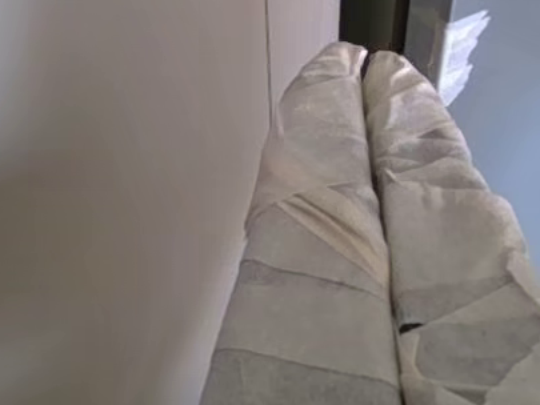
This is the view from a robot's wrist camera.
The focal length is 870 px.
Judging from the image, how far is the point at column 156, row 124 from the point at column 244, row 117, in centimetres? About 8.1 cm
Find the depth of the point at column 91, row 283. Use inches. About 27.6 in
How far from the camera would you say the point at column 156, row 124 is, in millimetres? About 620 mm
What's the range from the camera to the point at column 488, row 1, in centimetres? About 61.0 cm
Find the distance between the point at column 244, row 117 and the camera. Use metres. About 0.672 m
